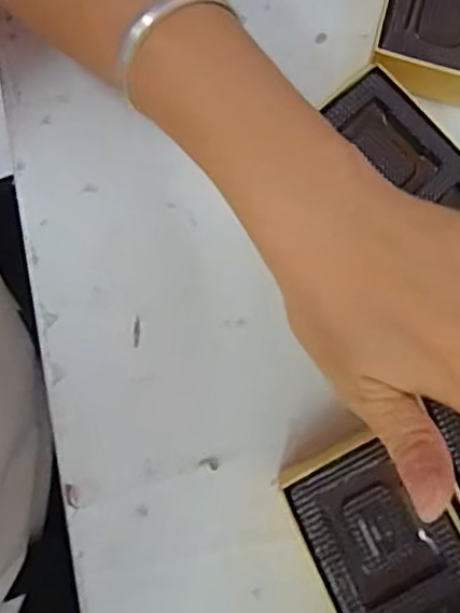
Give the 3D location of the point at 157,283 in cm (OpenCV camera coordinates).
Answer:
(-3.1, -1.2, 29.7)

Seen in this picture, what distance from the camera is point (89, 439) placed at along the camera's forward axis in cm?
29.4

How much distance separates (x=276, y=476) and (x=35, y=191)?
164 millimetres

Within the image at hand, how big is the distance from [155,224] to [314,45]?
0.12 m

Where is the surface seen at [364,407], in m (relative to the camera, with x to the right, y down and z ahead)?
(0.047, 0.033, 0.230)

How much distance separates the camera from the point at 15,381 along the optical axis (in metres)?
0.38

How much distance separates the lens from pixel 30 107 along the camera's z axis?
307 millimetres

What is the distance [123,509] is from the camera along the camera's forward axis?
0.953 ft

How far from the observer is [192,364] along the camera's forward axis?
0.29 meters

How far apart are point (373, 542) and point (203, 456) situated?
0.249 feet

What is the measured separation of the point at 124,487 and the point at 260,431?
60mm

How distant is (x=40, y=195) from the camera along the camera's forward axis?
303 mm

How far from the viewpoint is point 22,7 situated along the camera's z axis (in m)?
0.25

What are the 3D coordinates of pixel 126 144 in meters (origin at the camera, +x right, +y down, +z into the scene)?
(-0.048, -0.078, 0.306)

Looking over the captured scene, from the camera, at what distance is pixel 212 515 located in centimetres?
28.8

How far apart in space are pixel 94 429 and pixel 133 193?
10.3 cm

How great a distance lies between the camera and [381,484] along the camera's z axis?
261 millimetres

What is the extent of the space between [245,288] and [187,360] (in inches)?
1.55
